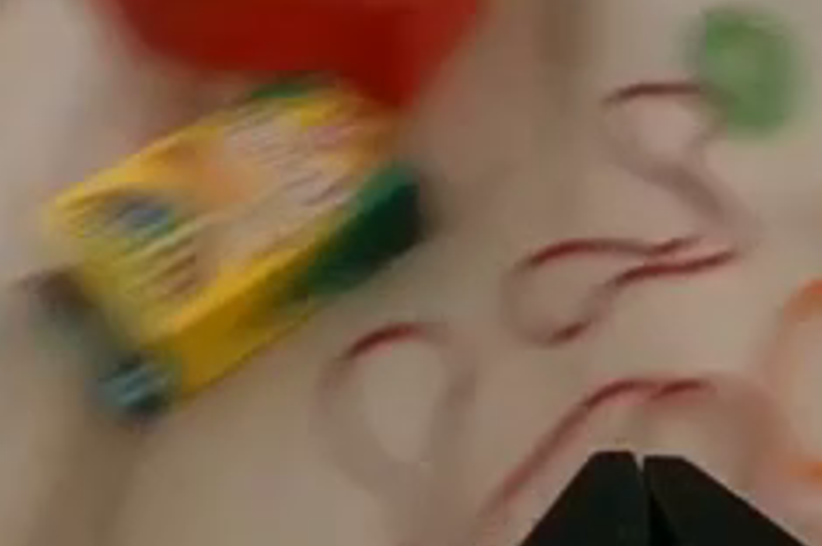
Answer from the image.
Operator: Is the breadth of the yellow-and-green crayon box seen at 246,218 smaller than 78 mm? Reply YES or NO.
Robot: NO
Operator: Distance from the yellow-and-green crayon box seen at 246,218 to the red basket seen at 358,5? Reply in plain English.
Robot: Best guess: 79 mm.
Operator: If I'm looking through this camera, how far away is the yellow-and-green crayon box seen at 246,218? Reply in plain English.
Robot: I'd say 338 mm.
